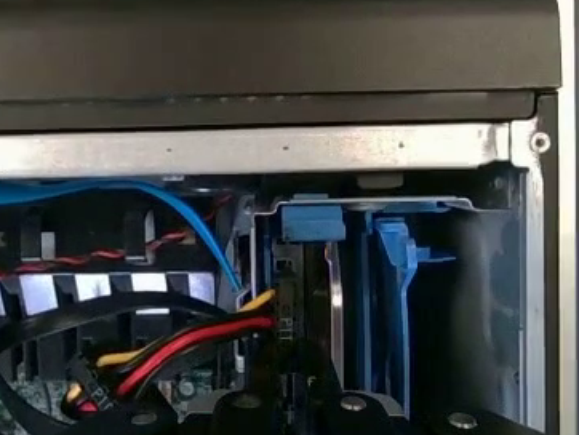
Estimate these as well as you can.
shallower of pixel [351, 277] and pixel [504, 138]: Pixel [504, 138]
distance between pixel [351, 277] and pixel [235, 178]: 5.9 cm
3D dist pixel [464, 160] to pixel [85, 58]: 9.6 cm
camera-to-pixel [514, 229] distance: 17.1 cm
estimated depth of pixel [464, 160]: 15.7 cm
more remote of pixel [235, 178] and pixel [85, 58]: Pixel [235, 178]
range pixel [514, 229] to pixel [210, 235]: 9.6 cm
